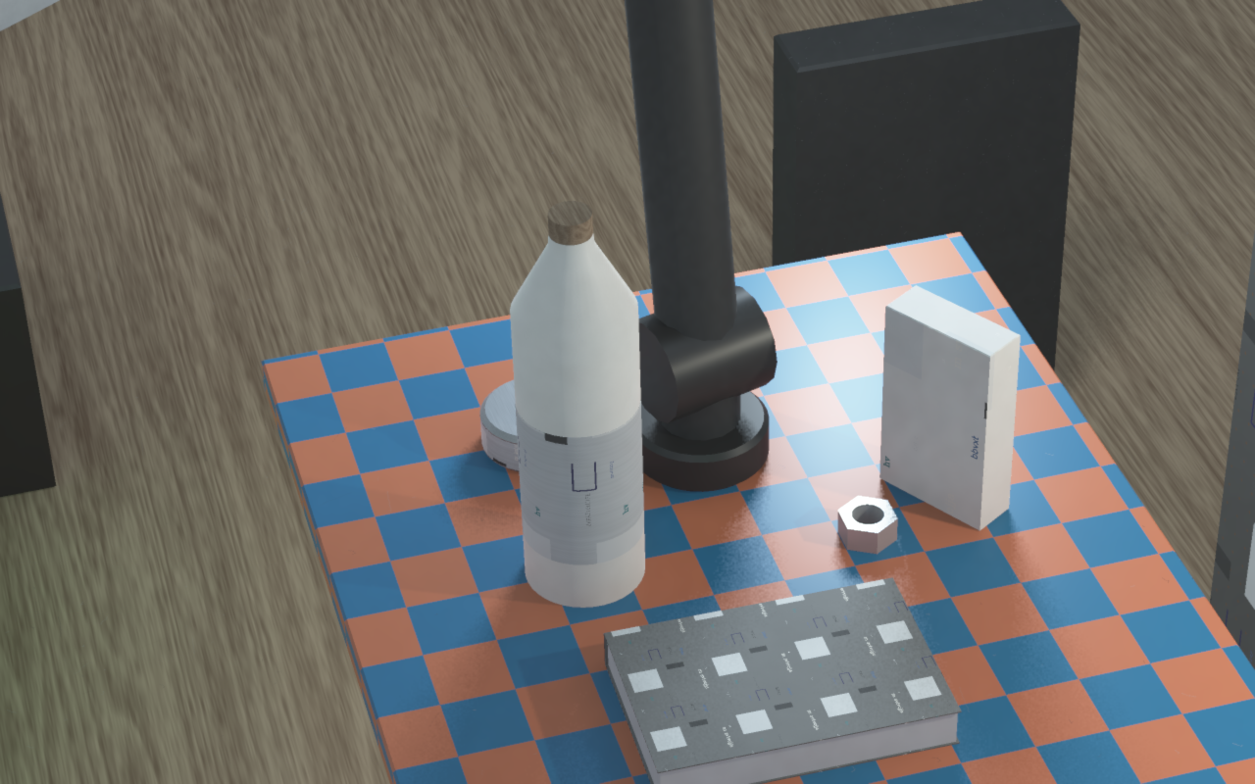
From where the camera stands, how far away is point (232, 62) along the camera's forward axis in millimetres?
4607

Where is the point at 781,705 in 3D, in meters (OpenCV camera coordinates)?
(0.104, 0.212, 2.055)

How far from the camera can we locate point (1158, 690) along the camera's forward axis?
2.101 m

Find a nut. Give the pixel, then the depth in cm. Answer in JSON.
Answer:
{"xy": [867, 524], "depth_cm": 225.1}

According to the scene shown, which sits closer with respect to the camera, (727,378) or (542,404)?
(542,404)

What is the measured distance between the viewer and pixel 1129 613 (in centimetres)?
216.5

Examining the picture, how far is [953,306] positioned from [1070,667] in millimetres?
275

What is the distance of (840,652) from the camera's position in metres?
2.096

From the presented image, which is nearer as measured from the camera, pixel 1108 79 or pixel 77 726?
pixel 77 726

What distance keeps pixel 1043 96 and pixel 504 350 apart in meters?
1.300

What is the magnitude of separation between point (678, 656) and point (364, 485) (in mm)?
332

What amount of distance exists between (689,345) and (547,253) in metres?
0.214

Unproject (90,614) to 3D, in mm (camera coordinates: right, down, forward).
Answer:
(-635, 264, 3597)

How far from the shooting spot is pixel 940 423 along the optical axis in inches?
87.25

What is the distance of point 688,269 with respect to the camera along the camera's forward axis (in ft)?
7.213

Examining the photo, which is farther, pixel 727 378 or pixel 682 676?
pixel 727 378

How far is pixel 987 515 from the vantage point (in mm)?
2241

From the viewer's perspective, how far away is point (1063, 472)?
2295mm

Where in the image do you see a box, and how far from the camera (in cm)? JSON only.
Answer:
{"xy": [948, 406], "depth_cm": 220.1}
